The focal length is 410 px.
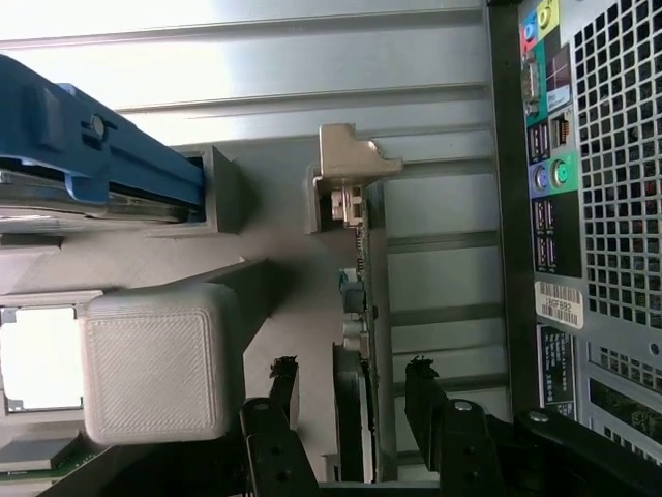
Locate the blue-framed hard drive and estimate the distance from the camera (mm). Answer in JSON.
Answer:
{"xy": [93, 166], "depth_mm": 88}

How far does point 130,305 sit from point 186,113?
0.170 meters

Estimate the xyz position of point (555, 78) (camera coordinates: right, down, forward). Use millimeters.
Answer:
(98, -76, 174)

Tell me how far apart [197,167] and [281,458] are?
125mm

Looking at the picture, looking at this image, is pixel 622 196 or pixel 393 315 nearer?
pixel 622 196

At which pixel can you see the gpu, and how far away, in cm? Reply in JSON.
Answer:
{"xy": [364, 249], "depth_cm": 14.3}

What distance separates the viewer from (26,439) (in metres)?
0.211

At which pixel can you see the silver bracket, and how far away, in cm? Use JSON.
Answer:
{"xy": [353, 166], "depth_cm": 9.5}

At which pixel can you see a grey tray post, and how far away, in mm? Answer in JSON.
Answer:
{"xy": [155, 361], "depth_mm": 74}

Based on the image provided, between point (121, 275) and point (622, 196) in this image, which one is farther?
point (121, 275)

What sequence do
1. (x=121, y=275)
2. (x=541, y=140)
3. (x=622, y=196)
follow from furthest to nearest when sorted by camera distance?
1. (x=121, y=275)
2. (x=541, y=140)
3. (x=622, y=196)

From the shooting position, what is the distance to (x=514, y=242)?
0.204 meters

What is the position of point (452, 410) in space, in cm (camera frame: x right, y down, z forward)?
(3.0, 3.9, 10.0)

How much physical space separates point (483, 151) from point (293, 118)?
10.3cm

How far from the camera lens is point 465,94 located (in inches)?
8.53

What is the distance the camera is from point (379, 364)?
0.219 m

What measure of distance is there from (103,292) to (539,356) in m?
0.229

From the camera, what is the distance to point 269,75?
0.707 feet

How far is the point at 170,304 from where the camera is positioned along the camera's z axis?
75 millimetres

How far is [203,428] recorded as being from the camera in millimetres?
76

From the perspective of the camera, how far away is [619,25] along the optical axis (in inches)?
5.43
